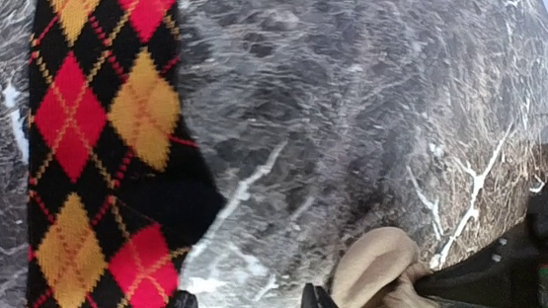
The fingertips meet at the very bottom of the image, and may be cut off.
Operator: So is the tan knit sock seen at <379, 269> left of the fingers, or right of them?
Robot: right
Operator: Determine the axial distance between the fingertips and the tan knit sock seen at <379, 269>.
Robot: The tan knit sock seen at <379, 269>: 2.6in.
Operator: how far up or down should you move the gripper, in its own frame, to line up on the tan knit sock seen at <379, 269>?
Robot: You'd move 2.6in down.
